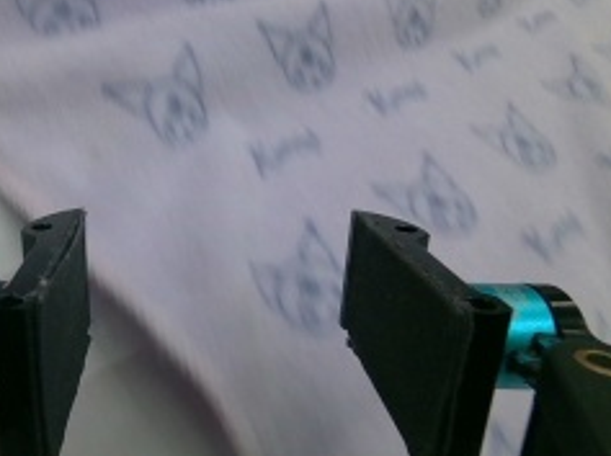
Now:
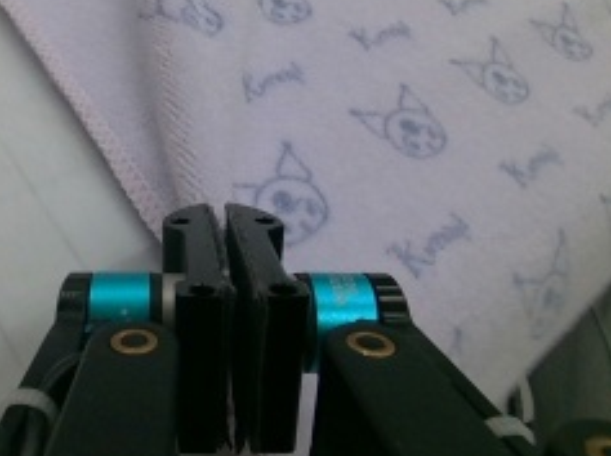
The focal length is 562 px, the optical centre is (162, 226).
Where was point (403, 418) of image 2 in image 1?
on the gripper
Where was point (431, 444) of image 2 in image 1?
on the gripper
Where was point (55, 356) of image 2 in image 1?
on the gripper
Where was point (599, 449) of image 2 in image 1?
on the gripper
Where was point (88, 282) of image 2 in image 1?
on the gripper
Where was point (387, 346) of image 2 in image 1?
on the gripper
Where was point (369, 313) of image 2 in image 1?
on the gripper
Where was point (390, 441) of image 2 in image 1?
on the gripper
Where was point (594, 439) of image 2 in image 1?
on the gripper
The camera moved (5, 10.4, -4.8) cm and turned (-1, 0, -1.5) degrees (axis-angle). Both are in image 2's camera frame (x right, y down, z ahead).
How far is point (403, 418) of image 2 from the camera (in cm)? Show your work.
Match in image 1: it moves with the camera, so can't triangulate
Depth ≈ 5.8 cm
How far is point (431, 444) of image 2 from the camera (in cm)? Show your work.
Match in image 1: it moves with the camera, so can't triangulate
Depth ≈ 5.5 cm
